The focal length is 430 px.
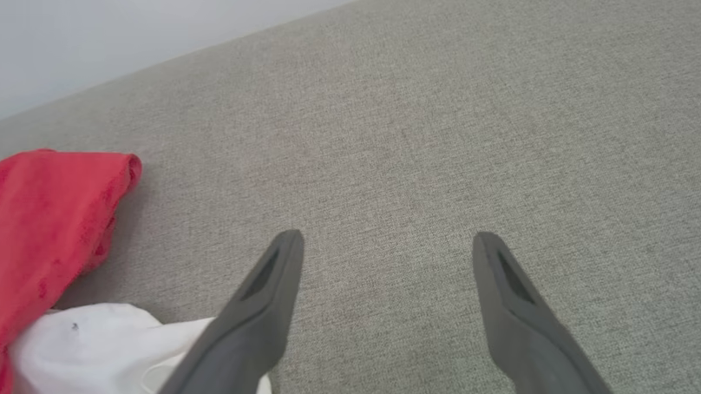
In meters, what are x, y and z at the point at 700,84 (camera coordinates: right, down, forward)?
(0.196, -0.062, 0.220)

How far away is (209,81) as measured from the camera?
343mm

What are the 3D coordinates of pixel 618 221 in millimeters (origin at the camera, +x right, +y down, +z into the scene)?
(121, 12, 187)

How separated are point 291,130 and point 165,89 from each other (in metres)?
0.14

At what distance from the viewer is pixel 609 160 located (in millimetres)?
205

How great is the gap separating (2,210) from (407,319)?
0.21 metres

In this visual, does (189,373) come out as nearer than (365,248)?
Yes

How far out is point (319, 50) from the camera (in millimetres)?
328

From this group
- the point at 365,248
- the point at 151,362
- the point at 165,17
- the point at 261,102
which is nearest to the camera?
the point at 151,362

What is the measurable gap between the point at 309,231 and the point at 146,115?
18.8cm

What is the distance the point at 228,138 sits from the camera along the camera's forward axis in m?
0.28

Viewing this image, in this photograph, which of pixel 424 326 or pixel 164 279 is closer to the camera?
pixel 424 326

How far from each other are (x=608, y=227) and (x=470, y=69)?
131 mm

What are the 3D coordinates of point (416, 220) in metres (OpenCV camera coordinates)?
(0.033, 0.012, 0.213)

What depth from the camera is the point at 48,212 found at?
23.5cm

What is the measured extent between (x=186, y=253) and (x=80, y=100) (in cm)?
25.0

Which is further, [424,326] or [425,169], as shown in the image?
[425,169]

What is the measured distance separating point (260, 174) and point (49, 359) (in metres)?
0.13

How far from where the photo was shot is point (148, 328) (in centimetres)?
19.2

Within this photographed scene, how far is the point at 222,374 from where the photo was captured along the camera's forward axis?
72mm

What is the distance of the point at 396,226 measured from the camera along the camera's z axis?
0.21 m

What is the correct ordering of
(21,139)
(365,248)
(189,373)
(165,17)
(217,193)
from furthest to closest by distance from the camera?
1. (165,17)
2. (21,139)
3. (217,193)
4. (365,248)
5. (189,373)

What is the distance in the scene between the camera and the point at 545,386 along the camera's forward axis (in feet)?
0.24
